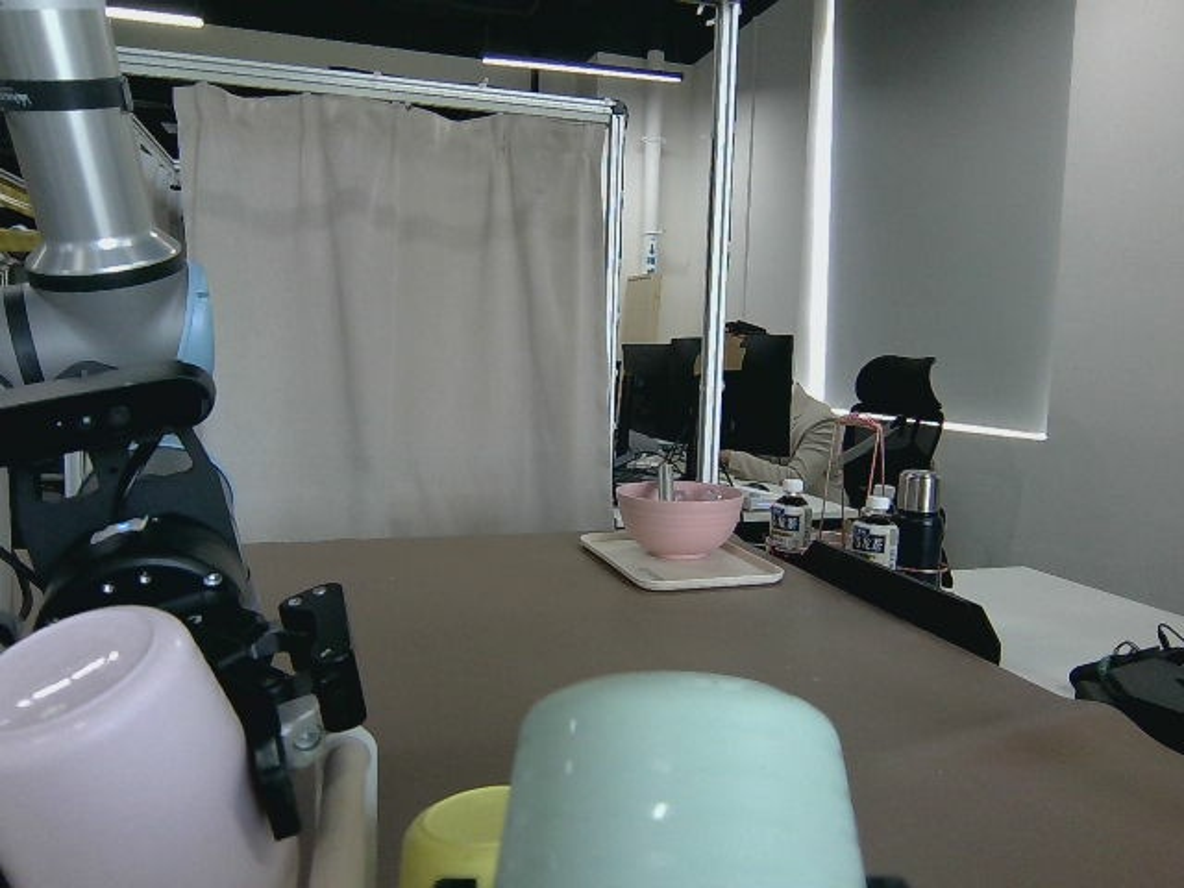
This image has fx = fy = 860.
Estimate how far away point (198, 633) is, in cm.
28.5
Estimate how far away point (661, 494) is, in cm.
131.2
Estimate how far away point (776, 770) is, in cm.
12.5
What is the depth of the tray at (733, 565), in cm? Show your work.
Real size ≈ 25.0 cm
Edge pixels: (604, 559), (782, 568)
Size in pixels = √((782 - 604)² + (568 - 559)²) = 178 px
Depth = focal length × real size / size in pixels = 860 × 25.0 / 178 = 120.8 cm
